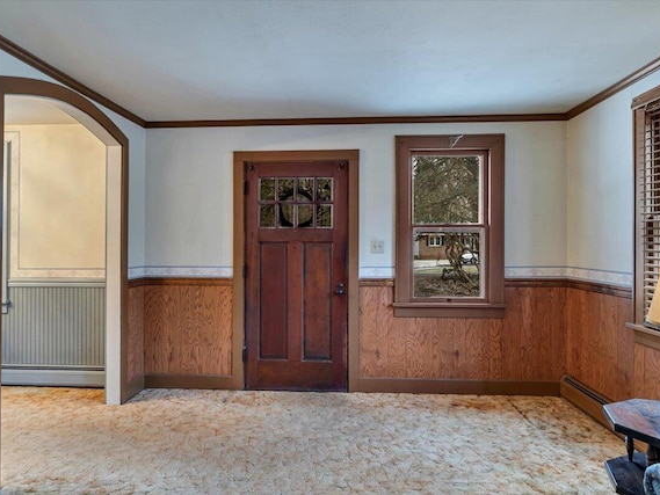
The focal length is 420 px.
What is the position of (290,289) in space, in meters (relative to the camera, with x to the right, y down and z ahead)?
(-0.37, 0.39, 3.85)

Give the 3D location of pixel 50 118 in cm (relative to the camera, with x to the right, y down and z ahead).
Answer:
(-250, -115, 367)

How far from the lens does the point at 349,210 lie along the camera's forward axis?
3.79 meters

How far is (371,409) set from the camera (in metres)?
3.38

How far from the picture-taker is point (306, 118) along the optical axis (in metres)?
3.78

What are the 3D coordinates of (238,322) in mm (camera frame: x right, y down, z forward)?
(-846, 695, 3824)

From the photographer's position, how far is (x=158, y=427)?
302 centimetres

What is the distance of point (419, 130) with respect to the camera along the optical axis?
12.4ft

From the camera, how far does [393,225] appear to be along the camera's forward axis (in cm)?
378

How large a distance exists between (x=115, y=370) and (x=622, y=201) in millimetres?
4144

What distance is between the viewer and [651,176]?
9.02ft

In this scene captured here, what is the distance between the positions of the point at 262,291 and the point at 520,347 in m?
2.36

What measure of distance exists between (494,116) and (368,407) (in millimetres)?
2742

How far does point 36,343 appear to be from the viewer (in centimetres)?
385

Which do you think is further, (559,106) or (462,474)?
(559,106)

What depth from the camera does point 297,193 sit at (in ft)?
12.7

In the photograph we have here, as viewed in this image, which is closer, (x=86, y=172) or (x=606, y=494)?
(x=606, y=494)

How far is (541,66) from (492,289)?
6.02 feet

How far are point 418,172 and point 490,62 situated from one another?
1280 millimetres

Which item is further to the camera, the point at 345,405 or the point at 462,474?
the point at 345,405

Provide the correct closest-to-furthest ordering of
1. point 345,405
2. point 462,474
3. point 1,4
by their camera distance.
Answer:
point 1,4
point 462,474
point 345,405

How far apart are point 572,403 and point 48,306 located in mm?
4712

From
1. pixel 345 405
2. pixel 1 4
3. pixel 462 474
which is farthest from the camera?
pixel 345 405
